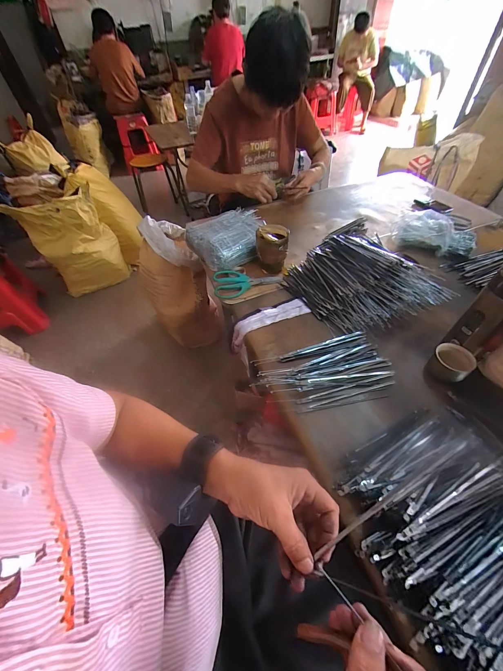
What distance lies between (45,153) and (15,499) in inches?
105.07

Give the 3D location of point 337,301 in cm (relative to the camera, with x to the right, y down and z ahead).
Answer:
(19.5, -7.7, 59.7)

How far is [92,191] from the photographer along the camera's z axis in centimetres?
148.0

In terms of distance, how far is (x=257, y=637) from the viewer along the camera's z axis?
32.3 cm

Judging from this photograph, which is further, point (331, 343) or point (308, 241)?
point (308, 241)

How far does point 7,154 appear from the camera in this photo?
190.1 cm

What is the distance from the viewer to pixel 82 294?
5.717ft

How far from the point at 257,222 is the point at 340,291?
0.376m

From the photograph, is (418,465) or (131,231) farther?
(131,231)

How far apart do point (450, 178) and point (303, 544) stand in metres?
1.844

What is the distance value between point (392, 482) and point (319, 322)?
0.337 meters

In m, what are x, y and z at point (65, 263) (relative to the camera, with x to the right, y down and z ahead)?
(-1.087, -0.418, 1.527)

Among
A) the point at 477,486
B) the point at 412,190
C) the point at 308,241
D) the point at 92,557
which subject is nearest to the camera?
the point at 92,557

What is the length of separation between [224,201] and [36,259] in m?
1.630

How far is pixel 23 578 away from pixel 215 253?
2.187 feet

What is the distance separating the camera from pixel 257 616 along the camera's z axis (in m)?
0.331

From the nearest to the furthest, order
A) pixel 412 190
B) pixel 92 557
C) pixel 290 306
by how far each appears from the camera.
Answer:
pixel 92 557 < pixel 290 306 < pixel 412 190

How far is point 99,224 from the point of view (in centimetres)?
151.4

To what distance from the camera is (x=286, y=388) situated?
491 millimetres

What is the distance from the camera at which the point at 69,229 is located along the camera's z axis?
4.503ft

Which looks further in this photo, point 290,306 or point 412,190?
point 412,190

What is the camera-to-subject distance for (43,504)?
0.603ft

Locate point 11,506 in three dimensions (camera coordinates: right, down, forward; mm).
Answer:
(-152, 108, 166)
